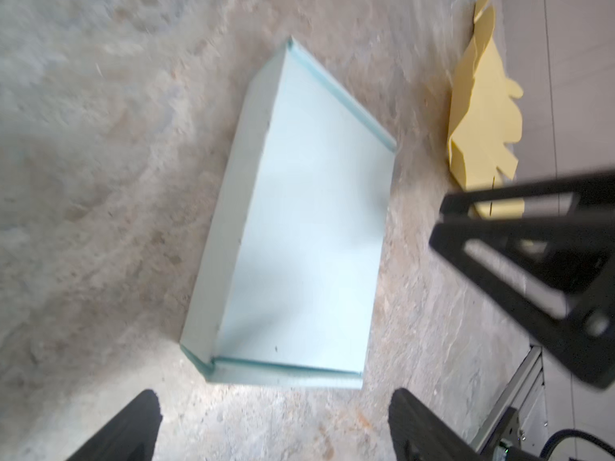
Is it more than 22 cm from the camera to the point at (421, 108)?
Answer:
Yes
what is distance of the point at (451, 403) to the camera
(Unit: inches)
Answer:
13.3 in
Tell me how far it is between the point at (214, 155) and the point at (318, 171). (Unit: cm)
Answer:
6.0 cm
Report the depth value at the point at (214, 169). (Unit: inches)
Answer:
6.0 in
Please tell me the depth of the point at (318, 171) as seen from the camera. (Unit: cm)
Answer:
15.0 cm
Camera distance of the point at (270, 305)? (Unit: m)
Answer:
0.122 m
